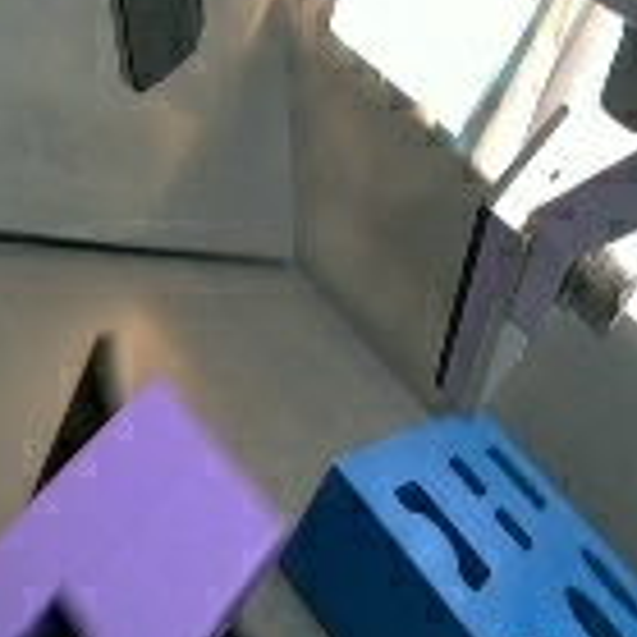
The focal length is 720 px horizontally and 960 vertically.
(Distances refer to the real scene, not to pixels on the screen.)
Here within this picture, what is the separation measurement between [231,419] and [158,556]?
0.223m

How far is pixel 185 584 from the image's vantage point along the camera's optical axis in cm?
18.1

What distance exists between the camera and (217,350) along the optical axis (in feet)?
1.484

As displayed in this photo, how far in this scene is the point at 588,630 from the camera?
40.7cm

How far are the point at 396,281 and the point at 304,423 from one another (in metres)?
0.206

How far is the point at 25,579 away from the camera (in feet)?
0.568

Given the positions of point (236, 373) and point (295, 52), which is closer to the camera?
point (236, 373)

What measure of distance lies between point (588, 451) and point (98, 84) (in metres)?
0.418

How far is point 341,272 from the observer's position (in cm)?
65.5

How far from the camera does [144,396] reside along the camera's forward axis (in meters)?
0.203

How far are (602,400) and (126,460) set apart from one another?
0.470 m

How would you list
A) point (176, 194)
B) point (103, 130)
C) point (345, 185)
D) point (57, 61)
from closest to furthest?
point (57, 61) < point (103, 130) < point (176, 194) < point (345, 185)

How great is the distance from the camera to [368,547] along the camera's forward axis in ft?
1.045

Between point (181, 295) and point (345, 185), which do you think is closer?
point (181, 295)

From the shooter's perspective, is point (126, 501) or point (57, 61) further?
point (57, 61)

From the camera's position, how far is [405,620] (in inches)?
12.22

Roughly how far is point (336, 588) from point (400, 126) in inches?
15.46

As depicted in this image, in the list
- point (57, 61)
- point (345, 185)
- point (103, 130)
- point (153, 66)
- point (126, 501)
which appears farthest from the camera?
point (345, 185)

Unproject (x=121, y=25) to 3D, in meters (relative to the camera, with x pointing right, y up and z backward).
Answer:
(-0.042, 0.047, -0.149)

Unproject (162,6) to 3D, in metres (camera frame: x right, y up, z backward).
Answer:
(-0.034, 0.050, -0.152)

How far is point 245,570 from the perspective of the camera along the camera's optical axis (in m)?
0.186

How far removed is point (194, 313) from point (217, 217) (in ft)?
0.356

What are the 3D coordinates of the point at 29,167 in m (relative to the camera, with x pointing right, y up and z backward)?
(-0.164, 0.065, -0.396)
